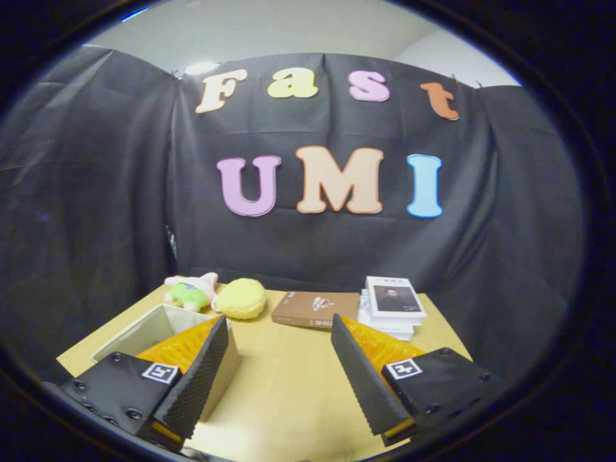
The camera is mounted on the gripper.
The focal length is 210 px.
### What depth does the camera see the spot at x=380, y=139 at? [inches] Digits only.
31.5

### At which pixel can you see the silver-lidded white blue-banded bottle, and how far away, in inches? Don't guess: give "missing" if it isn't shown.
missing

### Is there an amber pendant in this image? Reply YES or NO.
NO.

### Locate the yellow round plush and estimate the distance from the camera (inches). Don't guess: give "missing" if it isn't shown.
x=242, y=299, 23.3in

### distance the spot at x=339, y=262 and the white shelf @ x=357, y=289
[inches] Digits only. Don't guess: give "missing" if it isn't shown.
missing

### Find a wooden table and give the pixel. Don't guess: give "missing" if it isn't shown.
x=283, y=391

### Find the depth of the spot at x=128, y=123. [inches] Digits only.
21.2

